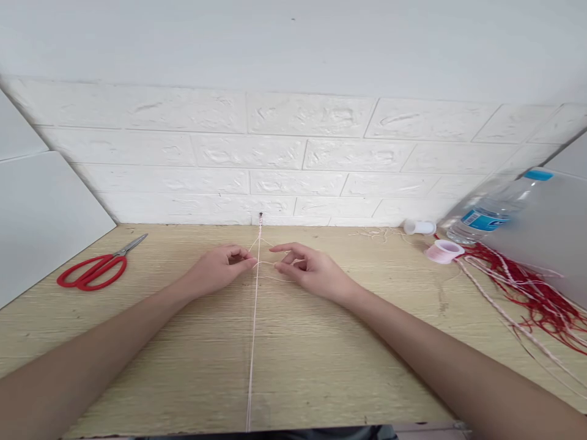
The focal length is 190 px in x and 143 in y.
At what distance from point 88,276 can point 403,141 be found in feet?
2.11

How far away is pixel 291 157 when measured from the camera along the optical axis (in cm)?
35.7

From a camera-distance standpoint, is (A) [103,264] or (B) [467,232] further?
(B) [467,232]

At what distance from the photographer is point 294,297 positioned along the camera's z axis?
31.8cm

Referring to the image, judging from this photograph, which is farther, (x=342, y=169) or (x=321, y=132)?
(x=342, y=169)

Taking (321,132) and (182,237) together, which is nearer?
(321,132)

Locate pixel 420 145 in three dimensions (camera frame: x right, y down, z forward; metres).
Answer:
(0.229, -0.181, 0.374)

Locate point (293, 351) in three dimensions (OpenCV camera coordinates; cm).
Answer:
(-0.1, 22.6, 25.0)

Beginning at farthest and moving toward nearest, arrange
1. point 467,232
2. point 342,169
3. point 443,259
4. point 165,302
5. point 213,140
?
point 467,232, point 443,259, point 342,169, point 213,140, point 165,302

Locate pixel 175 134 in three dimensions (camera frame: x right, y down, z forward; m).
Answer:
(-0.194, -0.185, 0.299)

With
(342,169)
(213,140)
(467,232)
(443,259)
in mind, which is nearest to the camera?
(213,140)

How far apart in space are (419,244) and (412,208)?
114mm

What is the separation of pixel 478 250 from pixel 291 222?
0.45 m

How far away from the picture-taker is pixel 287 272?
1.016 feet

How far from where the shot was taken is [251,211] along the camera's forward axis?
45.2 centimetres

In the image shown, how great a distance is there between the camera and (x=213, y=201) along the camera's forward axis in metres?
0.42

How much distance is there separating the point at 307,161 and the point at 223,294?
1.130ft

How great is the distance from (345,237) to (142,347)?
0.43 m

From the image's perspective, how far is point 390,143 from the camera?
0.36 metres

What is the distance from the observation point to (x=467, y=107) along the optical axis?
332 millimetres

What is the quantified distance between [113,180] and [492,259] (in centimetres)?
83.9

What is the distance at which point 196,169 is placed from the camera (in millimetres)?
354

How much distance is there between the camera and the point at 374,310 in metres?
0.25
